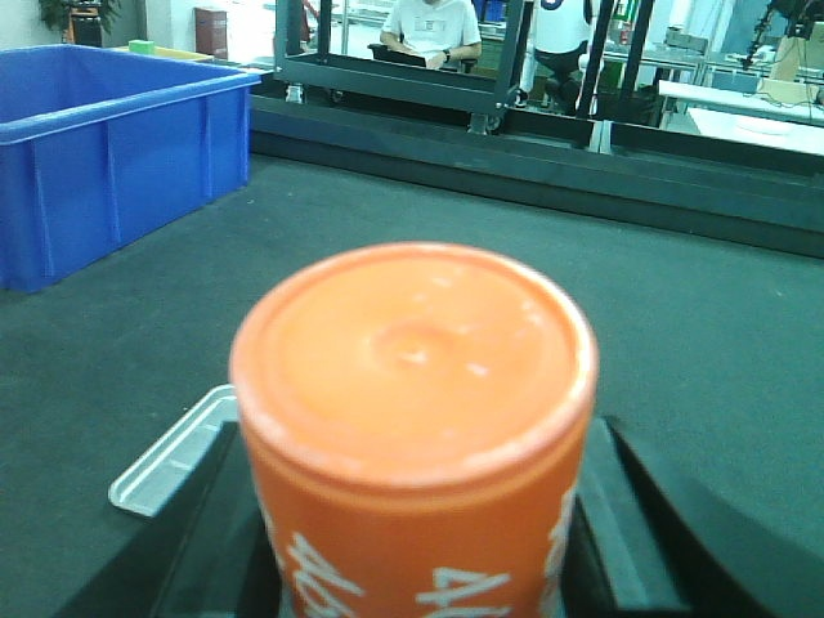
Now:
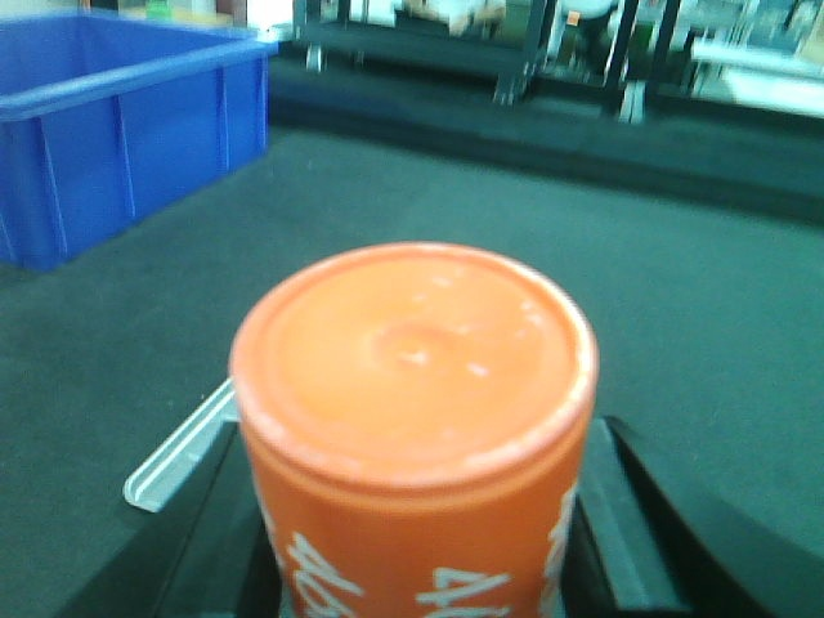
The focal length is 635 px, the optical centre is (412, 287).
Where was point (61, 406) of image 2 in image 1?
[47, 418]
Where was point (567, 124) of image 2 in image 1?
[536, 155]
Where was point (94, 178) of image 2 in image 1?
[81, 203]
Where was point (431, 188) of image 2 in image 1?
[407, 215]
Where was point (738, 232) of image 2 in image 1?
[697, 256]
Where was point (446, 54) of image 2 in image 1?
[422, 90]
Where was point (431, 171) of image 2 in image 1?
[408, 200]
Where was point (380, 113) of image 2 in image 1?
[358, 145]
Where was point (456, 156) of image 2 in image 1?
[431, 185]
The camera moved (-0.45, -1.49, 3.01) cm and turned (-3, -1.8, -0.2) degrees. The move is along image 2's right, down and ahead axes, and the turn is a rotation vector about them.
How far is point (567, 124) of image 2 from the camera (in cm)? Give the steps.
Same point in image 1: (536, 155)
Lens distortion: small
Without the rotation = (536, 155) rotated by (3, 1.8, 0.2) degrees = (559, 119)
Disparity in x = 559 − 567 = -8 px, too small to triangulate
Depth ≈ 97.6 cm
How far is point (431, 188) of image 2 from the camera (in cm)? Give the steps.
Same point in image 1: (407, 215)
Lens distortion: small
Without the rotation = (407, 215) rotated by (3, 1.8, 0.2) degrees = (427, 181)
Disparity in y = 181 − 188 = -7 px, too small to triangulate
Depth ≈ 91.4 cm
